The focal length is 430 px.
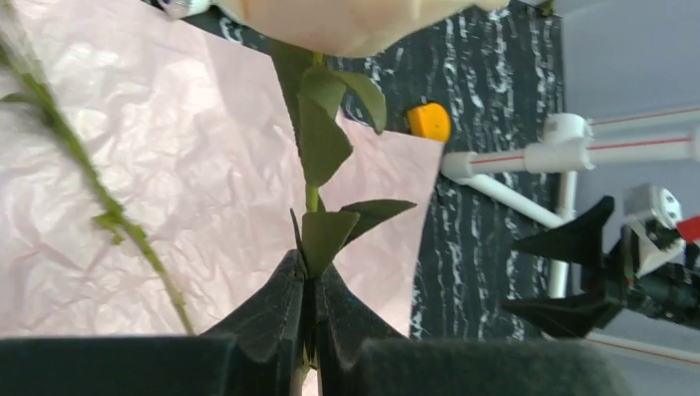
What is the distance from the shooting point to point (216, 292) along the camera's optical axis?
0.365 m

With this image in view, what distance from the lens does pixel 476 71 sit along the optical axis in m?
0.658

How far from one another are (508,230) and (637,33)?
1.377 feet

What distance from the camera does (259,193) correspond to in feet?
1.259

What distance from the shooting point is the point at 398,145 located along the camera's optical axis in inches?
20.01

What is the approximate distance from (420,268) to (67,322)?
1.320ft

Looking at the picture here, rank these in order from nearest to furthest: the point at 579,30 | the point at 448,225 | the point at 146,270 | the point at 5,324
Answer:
the point at 5,324, the point at 146,270, the point at 448,225, the point at 579,30

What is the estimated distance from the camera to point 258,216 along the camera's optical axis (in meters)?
0.385

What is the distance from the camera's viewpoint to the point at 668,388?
79.8 cm

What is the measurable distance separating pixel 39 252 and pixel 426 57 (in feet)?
1.597

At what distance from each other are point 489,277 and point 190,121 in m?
0.513

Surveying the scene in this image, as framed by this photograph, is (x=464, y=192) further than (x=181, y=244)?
Yes

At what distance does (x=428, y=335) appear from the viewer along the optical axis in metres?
0.575

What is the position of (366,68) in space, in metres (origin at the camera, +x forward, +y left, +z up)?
(0.499, -0.018, 0.148)

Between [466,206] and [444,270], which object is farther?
[466,206]

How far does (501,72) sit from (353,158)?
374 millimetres

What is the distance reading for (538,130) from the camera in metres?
0.797

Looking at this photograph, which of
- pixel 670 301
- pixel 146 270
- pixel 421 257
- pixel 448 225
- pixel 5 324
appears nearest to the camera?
pixel 5 324

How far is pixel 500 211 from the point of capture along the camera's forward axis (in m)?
0.703

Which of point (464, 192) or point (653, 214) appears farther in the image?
point (464, 192)

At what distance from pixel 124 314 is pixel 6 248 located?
0.092 metres

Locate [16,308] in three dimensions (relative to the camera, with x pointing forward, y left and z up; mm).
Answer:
(264, 221, -73)

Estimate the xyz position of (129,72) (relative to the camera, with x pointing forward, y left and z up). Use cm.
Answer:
(32.0, 17.0, 9.7)
